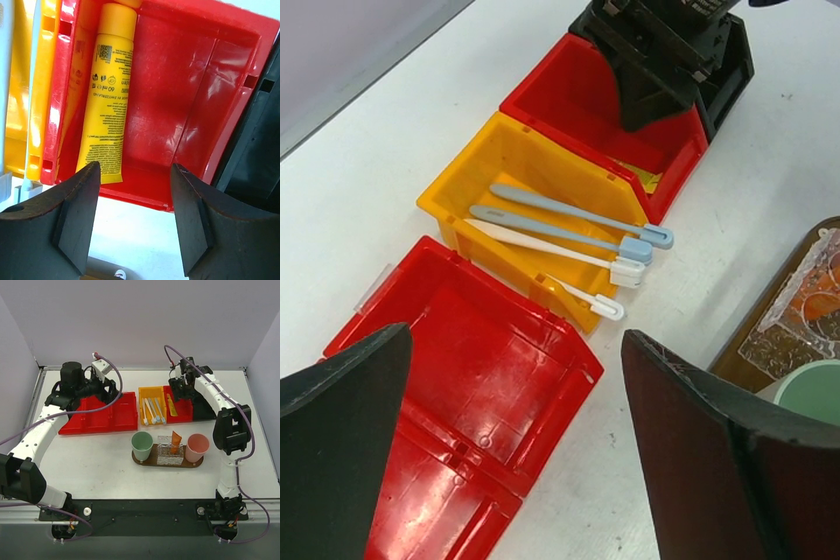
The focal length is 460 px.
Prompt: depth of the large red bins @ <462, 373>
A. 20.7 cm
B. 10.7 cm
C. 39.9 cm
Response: C.

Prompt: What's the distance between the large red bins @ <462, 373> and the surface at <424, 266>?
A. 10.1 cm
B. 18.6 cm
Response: A.

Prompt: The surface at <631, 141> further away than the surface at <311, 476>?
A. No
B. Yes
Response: B.

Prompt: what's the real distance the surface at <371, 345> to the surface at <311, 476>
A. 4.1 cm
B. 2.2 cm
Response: A.

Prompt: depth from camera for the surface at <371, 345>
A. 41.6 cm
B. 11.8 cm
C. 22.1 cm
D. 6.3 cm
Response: B.

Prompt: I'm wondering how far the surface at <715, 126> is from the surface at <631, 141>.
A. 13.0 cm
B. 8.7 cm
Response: B.

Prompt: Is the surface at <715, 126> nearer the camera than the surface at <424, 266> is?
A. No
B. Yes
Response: A.

